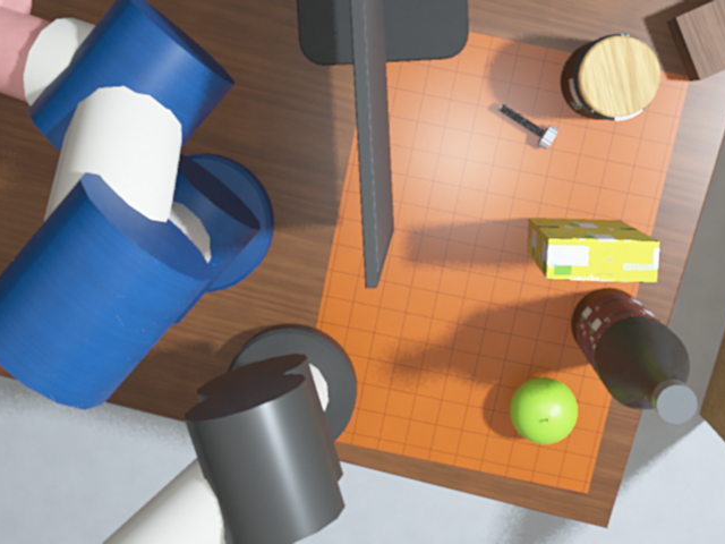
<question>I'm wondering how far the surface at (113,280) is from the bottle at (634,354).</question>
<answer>438 mm.</answer>
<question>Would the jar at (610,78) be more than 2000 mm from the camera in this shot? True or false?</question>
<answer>False.</answer>
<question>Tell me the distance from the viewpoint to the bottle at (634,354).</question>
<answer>845 mm.</answer>
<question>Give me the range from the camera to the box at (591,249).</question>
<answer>872 mm.</answer>
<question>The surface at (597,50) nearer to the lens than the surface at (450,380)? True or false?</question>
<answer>True.</answer>
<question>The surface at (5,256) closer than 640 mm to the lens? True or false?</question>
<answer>False.</answer>
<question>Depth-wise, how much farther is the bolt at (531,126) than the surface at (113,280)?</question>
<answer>389 mm.</answer>
